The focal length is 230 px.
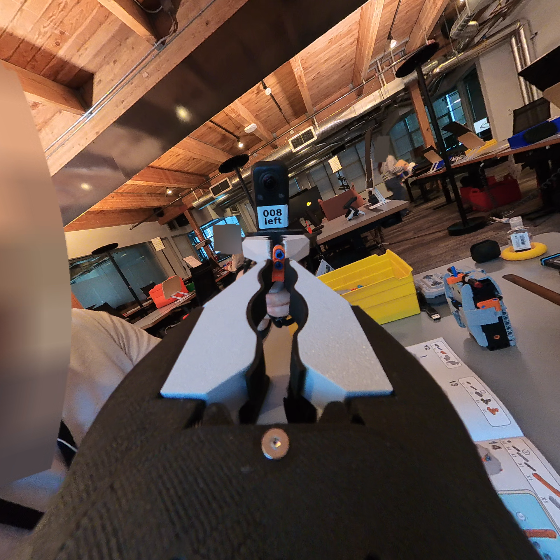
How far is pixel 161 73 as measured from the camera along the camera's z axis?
2553 mm

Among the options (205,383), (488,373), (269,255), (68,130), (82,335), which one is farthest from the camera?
(68,130)

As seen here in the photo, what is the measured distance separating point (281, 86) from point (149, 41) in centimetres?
307.0

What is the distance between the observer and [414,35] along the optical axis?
15.282 ft

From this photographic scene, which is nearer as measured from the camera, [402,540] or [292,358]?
[402,540]

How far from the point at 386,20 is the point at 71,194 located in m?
5.938

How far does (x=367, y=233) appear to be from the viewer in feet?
16.294

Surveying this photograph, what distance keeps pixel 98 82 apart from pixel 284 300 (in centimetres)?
399.2

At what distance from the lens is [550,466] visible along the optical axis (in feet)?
0.654

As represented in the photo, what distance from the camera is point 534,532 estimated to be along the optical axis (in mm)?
174

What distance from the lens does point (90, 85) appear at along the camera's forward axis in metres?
2.764

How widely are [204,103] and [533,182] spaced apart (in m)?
4.328

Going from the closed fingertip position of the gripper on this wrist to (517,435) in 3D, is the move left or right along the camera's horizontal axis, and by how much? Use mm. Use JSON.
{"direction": "right", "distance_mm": 237}

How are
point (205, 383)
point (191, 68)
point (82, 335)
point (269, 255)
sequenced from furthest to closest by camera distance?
point (191, 68), point (82, 335), point (269, 255), point (205, 383)

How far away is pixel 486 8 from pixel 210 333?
7063 millimetres

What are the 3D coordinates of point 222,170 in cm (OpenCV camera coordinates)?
(-71.1, -134.5, 288.5)

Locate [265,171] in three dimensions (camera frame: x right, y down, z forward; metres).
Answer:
(-0.017, -0.127, 0.276)

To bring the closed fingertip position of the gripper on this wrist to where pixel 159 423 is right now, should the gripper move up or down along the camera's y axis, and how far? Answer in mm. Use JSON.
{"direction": "down", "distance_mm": 48}

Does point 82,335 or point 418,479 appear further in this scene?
point 82,335

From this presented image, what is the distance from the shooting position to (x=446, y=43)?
183.35 inches

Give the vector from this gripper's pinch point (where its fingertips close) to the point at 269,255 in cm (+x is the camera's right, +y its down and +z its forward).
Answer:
(-0.6, -0.4, 1.5)

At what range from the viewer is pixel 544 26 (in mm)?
4052

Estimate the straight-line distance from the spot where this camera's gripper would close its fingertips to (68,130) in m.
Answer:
4.196

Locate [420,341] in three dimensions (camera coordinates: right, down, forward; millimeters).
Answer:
(249, 110, 418)

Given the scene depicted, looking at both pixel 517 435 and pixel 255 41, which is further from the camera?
pixel 255 41

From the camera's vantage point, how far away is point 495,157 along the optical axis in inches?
95.34

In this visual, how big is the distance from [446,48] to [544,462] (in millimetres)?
7347
